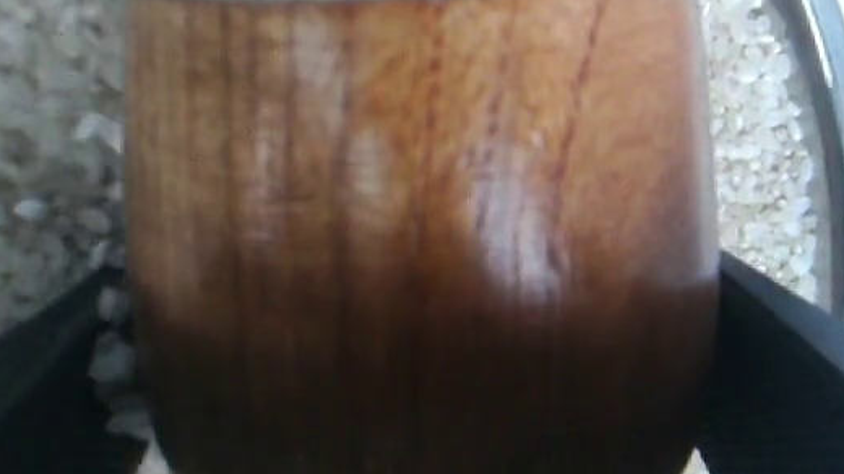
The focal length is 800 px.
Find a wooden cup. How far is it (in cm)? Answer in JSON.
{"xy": [422, 223], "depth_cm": 6.8}
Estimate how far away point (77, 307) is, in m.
0.096
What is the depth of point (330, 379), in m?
0.072
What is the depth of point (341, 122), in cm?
6.7
